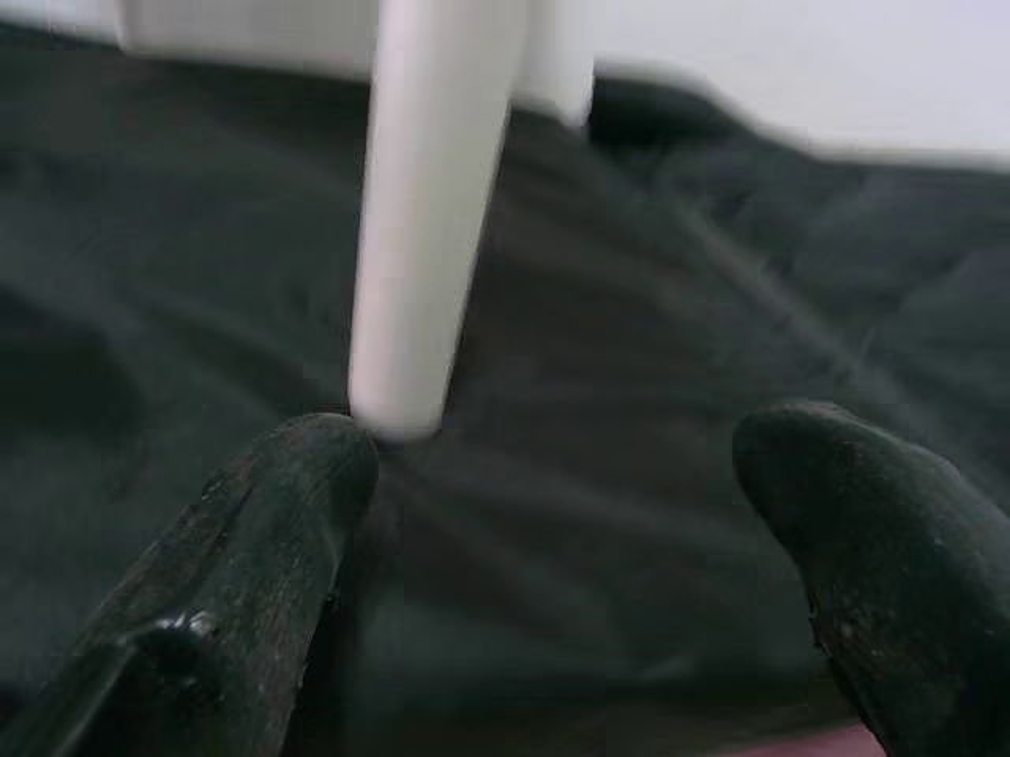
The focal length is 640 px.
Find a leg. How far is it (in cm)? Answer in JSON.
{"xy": [450, 54], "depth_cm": 11.1}
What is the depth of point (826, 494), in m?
0.079
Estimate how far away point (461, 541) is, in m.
0.121
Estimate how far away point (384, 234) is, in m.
0.129
